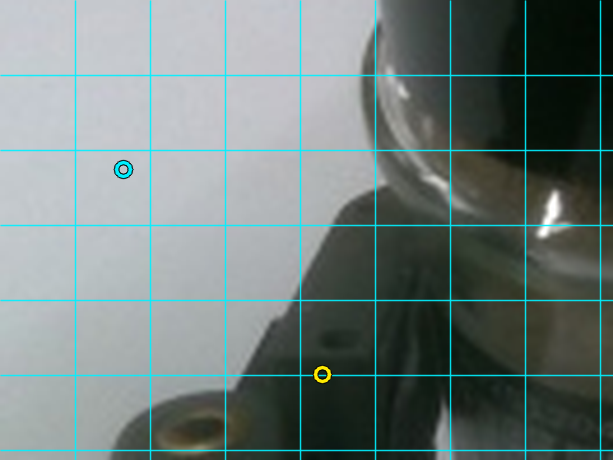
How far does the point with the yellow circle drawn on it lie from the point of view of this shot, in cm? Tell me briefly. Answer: It's about 7.2 centimeters away.
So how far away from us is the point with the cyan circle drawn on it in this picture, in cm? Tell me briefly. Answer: It's 19.7 centimeters away.
